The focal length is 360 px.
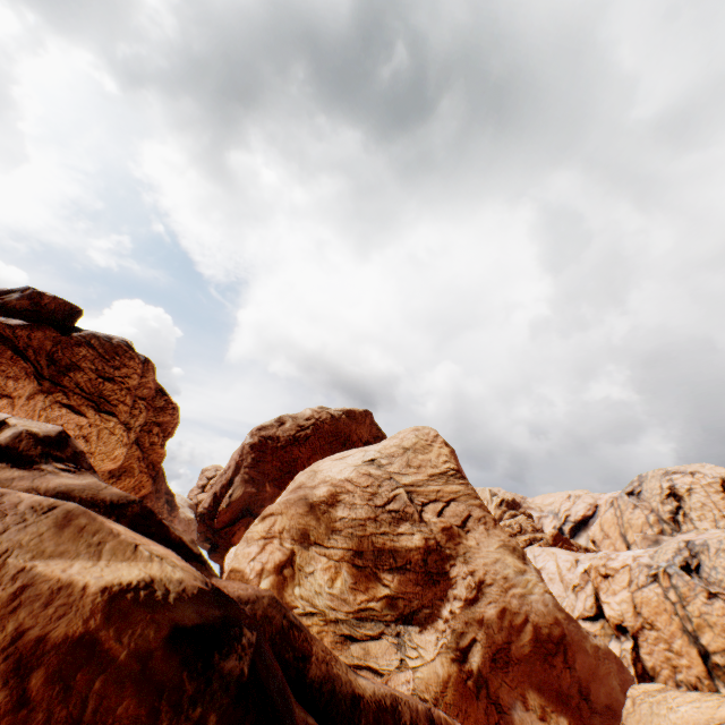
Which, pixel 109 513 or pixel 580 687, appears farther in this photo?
pixel 580 687

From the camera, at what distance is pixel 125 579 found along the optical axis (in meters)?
2.68

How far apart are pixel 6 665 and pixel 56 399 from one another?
26.9 metres

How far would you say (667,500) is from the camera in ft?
238

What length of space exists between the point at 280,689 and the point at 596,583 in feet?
178

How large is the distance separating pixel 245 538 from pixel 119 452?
11474mm

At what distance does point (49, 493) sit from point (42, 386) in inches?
897

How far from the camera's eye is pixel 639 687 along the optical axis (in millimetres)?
15188

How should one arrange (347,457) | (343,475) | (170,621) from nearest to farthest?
1. (170,621)
2. (343,475)
3. (347,457)

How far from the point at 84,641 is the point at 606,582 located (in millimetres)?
54707

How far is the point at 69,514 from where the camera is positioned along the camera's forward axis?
304 centimetres

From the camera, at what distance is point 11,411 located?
20531mm

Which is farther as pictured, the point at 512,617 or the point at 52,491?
the point at 512,617

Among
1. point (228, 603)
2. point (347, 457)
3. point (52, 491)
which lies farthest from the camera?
point (347, 457)

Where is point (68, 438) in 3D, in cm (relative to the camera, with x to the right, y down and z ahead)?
(-578, 150, 713)

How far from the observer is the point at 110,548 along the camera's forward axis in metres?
2.93

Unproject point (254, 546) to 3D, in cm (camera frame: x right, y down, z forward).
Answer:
(-810, 1379, 2716)

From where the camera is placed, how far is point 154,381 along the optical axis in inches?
1199

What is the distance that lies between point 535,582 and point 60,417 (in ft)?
108

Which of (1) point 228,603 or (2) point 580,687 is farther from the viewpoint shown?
(2) point 580,687

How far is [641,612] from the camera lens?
120ft

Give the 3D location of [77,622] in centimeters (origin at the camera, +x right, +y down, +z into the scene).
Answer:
(-181, 165, 230)

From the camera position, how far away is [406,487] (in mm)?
31500
